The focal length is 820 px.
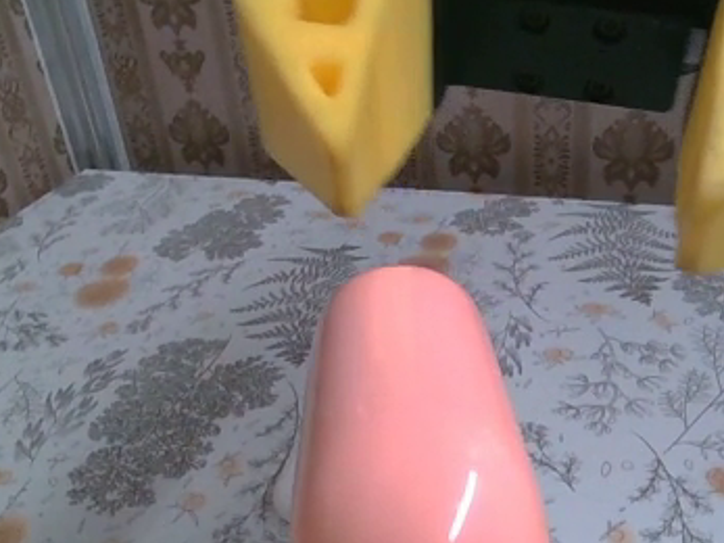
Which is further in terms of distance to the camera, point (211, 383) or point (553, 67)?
point (211, 383)

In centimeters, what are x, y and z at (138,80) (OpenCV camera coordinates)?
(-22.1, -18.9, 83.2)

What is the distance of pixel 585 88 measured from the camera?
0.182 metres

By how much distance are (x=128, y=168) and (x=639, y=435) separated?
646mm

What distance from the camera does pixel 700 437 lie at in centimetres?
41.1

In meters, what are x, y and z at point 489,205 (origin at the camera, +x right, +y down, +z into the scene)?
(0.107, -0.054, 0.678)

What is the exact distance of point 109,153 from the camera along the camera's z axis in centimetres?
86.5

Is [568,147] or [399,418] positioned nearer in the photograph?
[399,418]

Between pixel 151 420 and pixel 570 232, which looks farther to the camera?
pixel 570 232

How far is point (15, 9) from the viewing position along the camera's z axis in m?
0.779

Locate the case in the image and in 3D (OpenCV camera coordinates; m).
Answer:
(409, 485), at (0.004, 0.016, 0.059)

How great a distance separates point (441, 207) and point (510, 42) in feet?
1.661

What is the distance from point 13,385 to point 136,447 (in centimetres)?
11.9

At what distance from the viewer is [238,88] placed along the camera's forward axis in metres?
0.797

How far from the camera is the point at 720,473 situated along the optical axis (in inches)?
15.26

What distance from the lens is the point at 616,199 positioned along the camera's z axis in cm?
72.2

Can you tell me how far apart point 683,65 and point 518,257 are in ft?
1.401

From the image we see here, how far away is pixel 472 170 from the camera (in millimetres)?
753
